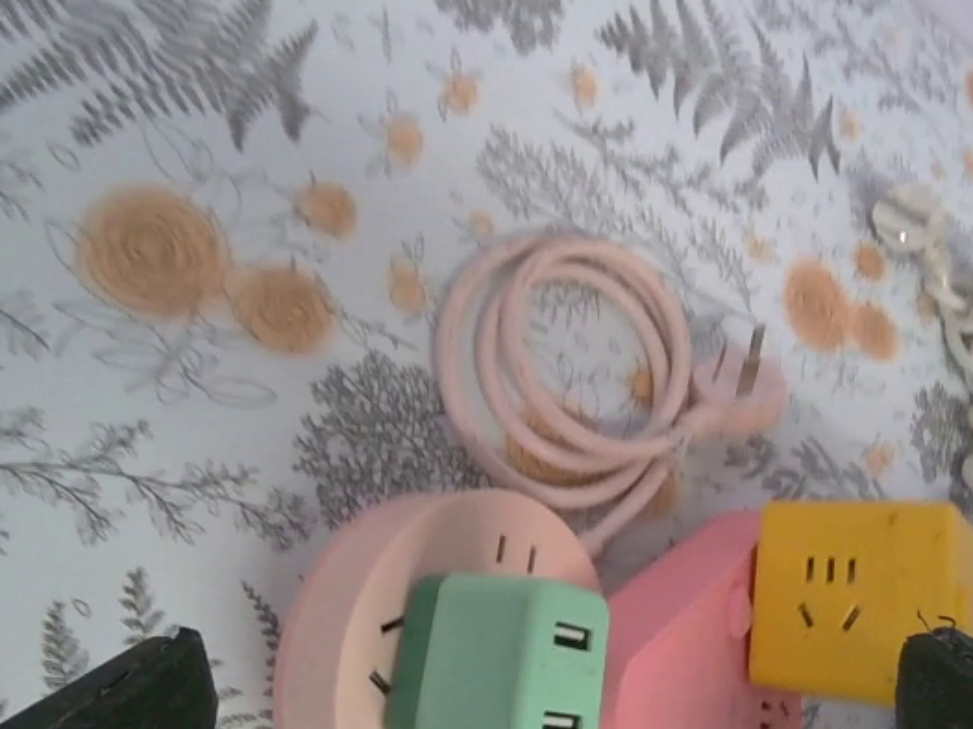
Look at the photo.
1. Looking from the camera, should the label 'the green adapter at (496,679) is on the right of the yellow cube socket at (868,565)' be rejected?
yes
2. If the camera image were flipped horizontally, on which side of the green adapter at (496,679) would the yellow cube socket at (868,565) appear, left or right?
left
